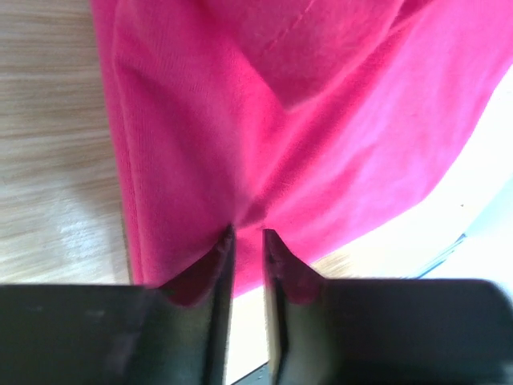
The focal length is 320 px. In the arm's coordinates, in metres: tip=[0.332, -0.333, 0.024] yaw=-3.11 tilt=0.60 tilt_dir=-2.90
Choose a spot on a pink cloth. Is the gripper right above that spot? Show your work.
Pink cloth: pixel (307, 119)
Spot straight below the gripper: (248, 230)
Error right in the image: about 0.029 m
Error up in the image: about 0.051 m
Image right, in the arm's axes = (cos(yaw), sin(yaw)) = (cos(-3.11), sin(-3.11)) = (-1.000, -0.032)
Image up, in the arm's axes = (-sin(yaw), cos(yaw)) = (0.032, -1.000)
Move = error right * image right + error up * image up = 0.029 * (-1.000, -0.032) + 0.051 * (0.032, -1.000) = (-0.027, -0.052) m
Target = tip + move = (0.332, -0.333) + (-0.027, -0.052) = (0.305, -0.385) m
Length of the move = sqrt((-0.027)^2 + (-0.052)^2) = 0.059 m
Lined up (within 0.02 m)? 0.059 >= 0.02, so no
